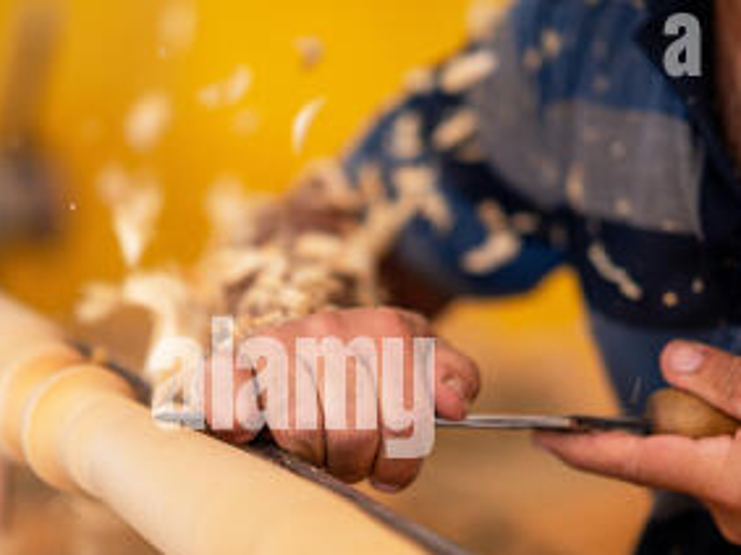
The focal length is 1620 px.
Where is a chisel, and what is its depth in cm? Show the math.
Location: (653, 420)
Endpoints: (438, 422), (737, 420)
Apparent size = √((737 − 438)² + (422 − 420)²) = 299 px
Physical size ≈ 17.0 cm
Depth = focal length × physical size ÷ apparent size = 1620 × 17.0 ÷ 299 = 92.1 cm
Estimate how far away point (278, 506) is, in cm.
77.8
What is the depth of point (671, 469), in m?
0.930
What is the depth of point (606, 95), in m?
1.167
